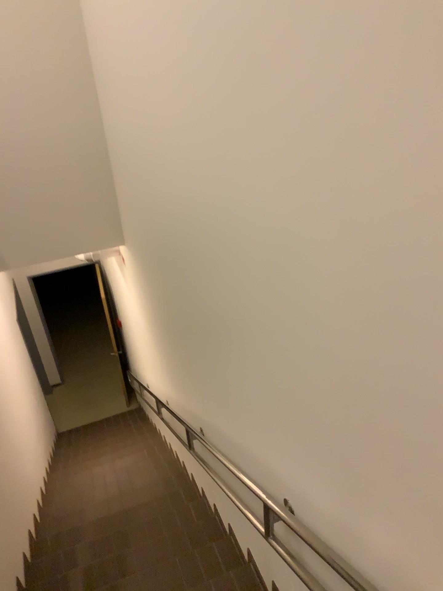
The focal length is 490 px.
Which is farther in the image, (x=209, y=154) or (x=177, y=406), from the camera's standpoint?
(x=177, y=406)

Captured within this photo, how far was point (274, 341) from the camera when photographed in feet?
4.52

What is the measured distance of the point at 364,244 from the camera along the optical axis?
846 millimetres

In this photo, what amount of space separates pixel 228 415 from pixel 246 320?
70 centimetres

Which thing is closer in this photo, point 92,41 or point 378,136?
point 378,136

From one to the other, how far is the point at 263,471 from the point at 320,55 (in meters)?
1.45

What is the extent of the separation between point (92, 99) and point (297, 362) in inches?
110

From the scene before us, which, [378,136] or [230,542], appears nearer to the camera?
[378,136]

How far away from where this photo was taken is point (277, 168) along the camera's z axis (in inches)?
43.1

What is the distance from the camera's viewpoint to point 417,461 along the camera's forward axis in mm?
856

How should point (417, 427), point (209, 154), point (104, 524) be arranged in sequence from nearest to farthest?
point (417, 427) < point (209, 154) < point (104, 524)

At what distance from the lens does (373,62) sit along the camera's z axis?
71cm

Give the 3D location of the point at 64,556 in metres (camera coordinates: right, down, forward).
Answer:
(-0.96, 1.65, 3.04)

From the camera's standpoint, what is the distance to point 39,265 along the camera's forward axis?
154 inches

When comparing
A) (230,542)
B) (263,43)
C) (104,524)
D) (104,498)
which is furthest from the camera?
(104,498)

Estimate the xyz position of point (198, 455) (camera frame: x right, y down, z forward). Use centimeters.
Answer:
(-14, 102, 302)

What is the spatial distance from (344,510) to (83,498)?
10.5 ft

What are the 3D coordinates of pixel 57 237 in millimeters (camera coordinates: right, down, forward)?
(-1251, -394, 3775)

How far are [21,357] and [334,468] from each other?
435 cm

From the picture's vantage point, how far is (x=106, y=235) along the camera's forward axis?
389cm

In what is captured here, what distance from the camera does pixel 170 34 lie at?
1.56m

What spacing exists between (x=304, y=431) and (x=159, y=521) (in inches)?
88.3

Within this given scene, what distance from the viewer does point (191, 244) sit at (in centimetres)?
200
